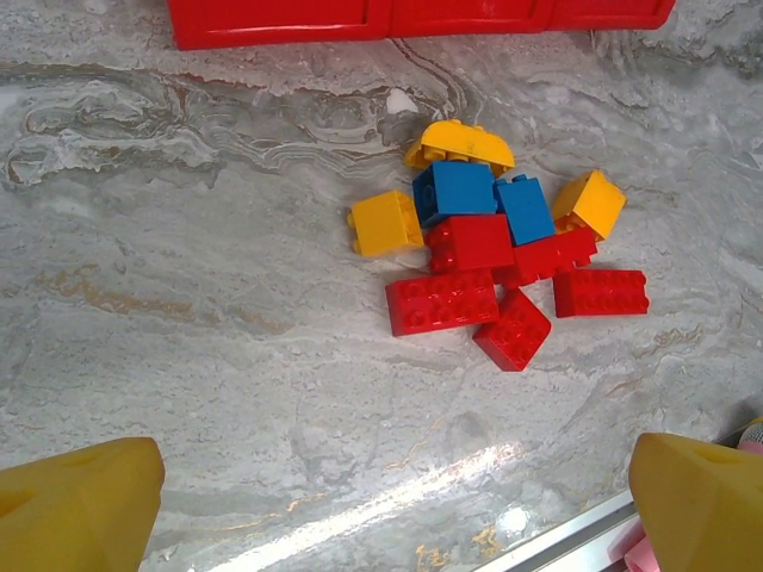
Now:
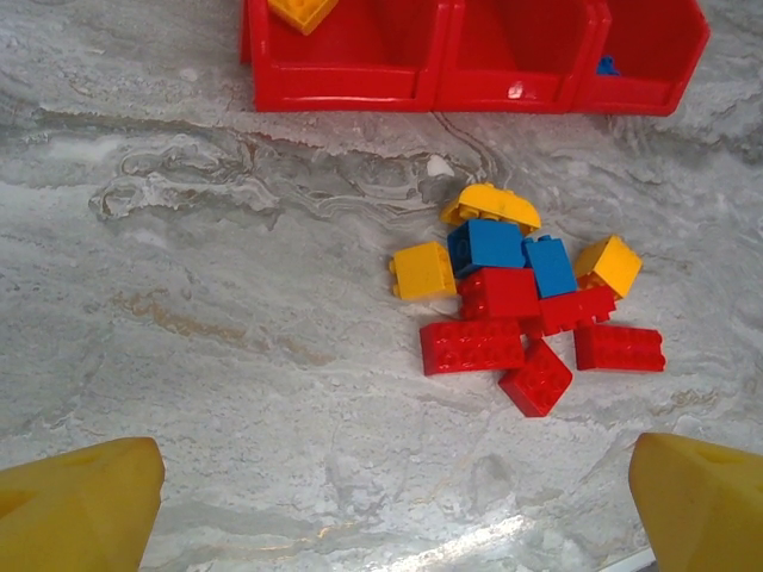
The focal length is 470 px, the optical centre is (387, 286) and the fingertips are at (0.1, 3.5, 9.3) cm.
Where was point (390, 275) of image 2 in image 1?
[350, 230]
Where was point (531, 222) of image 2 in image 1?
[503, 161]
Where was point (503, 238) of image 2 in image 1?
[472, 182]
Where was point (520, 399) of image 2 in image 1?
[496, 354]
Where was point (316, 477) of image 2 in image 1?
[281, 451]
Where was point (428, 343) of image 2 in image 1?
[394, 302]
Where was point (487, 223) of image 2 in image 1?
[454, 165]
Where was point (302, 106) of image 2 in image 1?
[233, 40]
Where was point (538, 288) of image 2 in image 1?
[512, 235]
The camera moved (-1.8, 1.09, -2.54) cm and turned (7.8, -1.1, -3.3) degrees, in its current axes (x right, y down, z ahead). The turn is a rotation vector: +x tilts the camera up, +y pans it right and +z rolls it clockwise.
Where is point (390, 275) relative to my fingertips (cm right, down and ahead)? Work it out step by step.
Same point in image 1: (350, 230)
Lens distortion: small
With the camera's turn undone = (350, 230) rotated by (-7.8, 1.1, 3.3) degrees = (361, 292)
Shift in x = 361 - 390 = -29 px
Pixels from centre = 361 - 387 = -26 px
Depth = (focal length * move right - pixels from centre * move ahead) / shift = (470 * (-1.8) - (-26) * (-2.54)) / (-29) = (-846 - 66.04) / (-29) = -912.04 / (-29) = 31.4 cm
Right of the camera = (x - centre x) * depth / focal length = (390 - 387) * 31.4 / 470 = 0.2 cm
Down from the camera = (y - centre y) * depth / focal length = (275 - 286) * 31.4 / 470 = -0.7 cm
From the fingertips = (right, down, depth) - fingertips = (0.2, -0.7, 31.4) - (0.1, 3.5, 9.3) = (0.1, -4.2, 22.1) cm
Would closing now pinch that exact spot? no
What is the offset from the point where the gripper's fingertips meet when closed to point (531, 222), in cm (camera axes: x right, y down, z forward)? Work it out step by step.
Same point in image 1: (503, 161)
Lens distortion: small
With the camera's turn undone = (503, 161) rotated by (-7.8, 1.1, 3.3) degrees = (515, 234)
Shift in x = 515 - 531 = -16 px
Pixels from centre = 515 - 387 = 128 px
Depth = (focal length * move right - pixels from centre * move ahead) / shift = (470 * (-1.8) - 128 * (-2.54)) / (-16) = (-846 - (-325.12)) / (-16) = -520.88 / (-16) = 32.6 cm
Right of the camera = (x - centre x) * depth / focal length = (531 - 387) * 32.6 / 470 = 10.0 cm
Down from the camera = (y - centre y) * depth / focal length = (222 - 286) * 32.6 / 470 = -4.4 cm
From the fingertips = (right, down, depth) - fingertips = (10.0, -4.4, 32.6) - (0.1, 3.5, 9.3) = (9.9, -7.9, 23.3) cm
Would closing now pinch that exact spot? no
